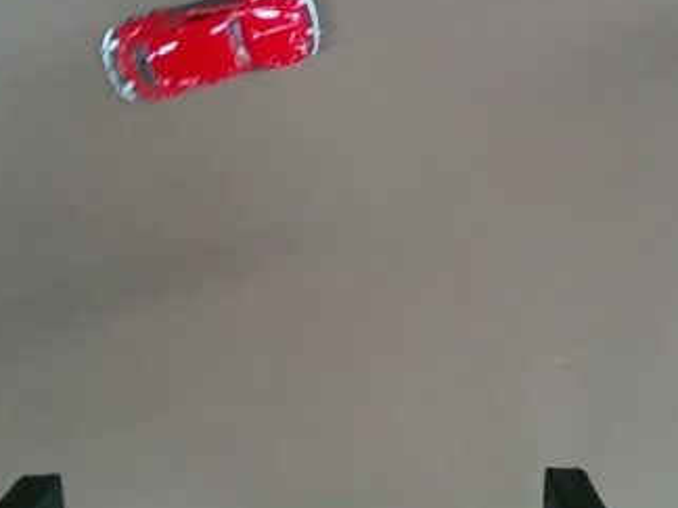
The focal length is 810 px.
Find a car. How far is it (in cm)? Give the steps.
Location: (160, 55)
Edges: (105, 68), (316, 15)
Span in the image = √((316 - 105)² + (68 - 15)²) = 218 px
True span ≈ 12.1 cm
Depth = focal length × true span / span in the image = 810 × 12.1 / 218 = 45.0 cm
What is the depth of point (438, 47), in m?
0.467
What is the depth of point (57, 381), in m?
0.524
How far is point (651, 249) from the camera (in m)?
0.528
